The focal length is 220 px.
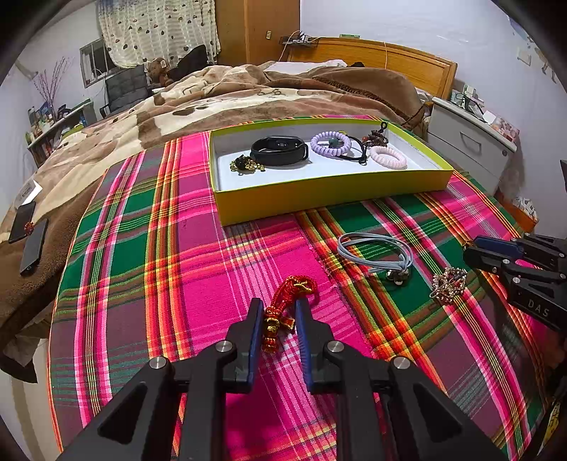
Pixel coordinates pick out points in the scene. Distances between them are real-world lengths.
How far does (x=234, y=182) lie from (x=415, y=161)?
25.8cm

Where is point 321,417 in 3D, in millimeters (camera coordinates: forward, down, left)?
(87, 88, -21)

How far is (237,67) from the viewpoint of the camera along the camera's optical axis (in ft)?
3.221

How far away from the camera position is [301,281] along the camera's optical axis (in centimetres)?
13.2

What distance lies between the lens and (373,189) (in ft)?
0.612

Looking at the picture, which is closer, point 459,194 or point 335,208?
point 335,208

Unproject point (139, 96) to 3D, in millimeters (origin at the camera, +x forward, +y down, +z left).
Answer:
(1392, -1476, 1385)

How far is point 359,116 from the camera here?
38.7 cm

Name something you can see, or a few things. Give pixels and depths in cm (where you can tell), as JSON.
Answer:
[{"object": "brown blanket", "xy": [212, 96], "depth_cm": 78.2}, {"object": "black band", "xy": [279, 151]}, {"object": "yellow box", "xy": [319, 197], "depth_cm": 17.7}, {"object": "purple coil tie", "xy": [333, 144]}, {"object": "red knotted cord charm", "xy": [284, 307]}]

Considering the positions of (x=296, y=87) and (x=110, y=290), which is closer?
(x=110, y=290)

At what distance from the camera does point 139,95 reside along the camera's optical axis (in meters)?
1.391

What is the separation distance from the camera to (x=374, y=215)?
18.2 centimetres

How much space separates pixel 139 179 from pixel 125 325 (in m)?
0.200

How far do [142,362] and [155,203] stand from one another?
15.7 cm

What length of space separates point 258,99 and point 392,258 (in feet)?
2.409

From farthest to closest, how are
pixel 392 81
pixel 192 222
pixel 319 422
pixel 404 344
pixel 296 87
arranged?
1. pixel 296 87
2. pixel 392 81
3. pixel 192 222
4. pixel 404 344
5. pixel 319 422

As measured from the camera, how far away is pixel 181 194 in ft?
0.667

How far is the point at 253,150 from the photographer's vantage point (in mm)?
226
